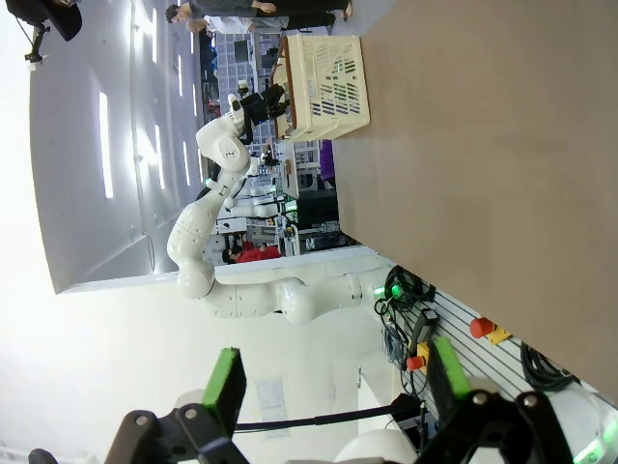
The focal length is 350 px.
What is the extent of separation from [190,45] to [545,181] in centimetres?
768.9

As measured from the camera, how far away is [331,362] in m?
2.251

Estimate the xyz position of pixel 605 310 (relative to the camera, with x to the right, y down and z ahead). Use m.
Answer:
(0.324, 0.079, 0.277)

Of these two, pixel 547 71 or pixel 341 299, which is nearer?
pixel 547 71

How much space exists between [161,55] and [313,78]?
5.183 m

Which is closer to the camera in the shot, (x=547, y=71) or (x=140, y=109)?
(x=547, y=71)

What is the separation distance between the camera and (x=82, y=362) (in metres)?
1.905

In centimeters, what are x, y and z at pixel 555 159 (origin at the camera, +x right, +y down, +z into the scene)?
(29.0, -9.4, 33.2)

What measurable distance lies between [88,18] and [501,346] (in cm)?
394.3

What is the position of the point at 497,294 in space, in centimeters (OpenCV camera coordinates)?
(28.8, 8.5, 47.7)

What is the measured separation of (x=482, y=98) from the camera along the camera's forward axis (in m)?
0.441

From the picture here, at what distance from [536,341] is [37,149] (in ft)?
9.010

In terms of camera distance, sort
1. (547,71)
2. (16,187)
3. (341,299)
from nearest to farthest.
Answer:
(547,71) → (341,299) → (16,187)

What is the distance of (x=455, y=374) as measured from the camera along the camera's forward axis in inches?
4.91

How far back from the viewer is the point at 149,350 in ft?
6.437

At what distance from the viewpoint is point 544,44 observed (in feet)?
0.985

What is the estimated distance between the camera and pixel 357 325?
2244mm

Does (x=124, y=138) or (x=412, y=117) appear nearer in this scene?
(x=412, y=117)

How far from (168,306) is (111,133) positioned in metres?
2.215

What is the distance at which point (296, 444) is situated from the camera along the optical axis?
2188mm

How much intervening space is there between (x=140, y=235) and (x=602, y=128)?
4039mm

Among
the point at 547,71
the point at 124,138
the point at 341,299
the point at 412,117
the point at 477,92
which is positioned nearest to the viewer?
the point at 547,71

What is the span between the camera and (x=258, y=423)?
2.428 ft
